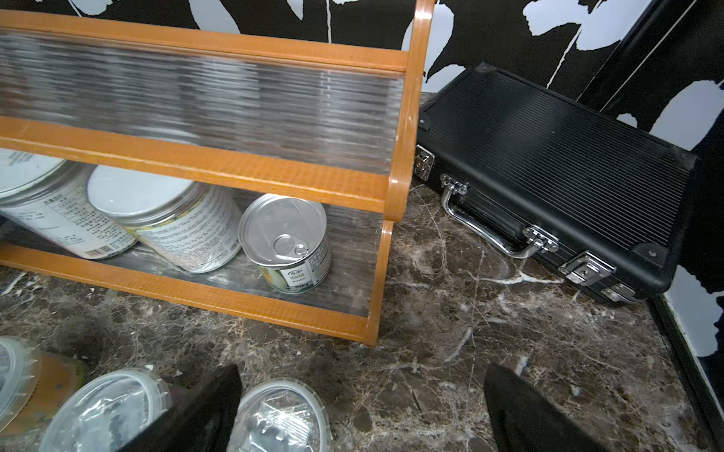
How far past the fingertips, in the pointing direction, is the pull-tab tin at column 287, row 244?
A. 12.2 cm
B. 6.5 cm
A.
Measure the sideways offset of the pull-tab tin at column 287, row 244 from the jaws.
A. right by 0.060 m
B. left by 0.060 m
B.
